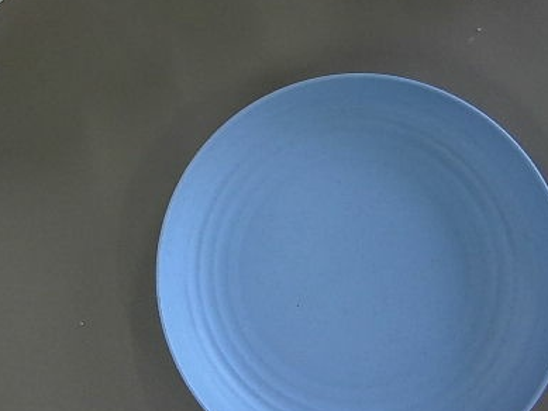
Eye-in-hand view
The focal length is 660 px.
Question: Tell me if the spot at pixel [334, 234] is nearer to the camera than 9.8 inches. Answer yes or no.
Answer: No

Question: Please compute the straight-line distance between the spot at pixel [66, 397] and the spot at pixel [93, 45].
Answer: Just about 8.5 inches.

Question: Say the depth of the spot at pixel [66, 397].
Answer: The spot at pixel [66, 397] sits about 15.5 inches away.

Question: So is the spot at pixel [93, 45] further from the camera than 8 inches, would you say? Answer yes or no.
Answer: Yes

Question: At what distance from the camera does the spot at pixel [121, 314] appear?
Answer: Its depth is about 15.6 inches.

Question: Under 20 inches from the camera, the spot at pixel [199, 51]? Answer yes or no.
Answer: Yes

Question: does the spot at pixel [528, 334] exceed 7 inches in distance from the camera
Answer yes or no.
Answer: Yes

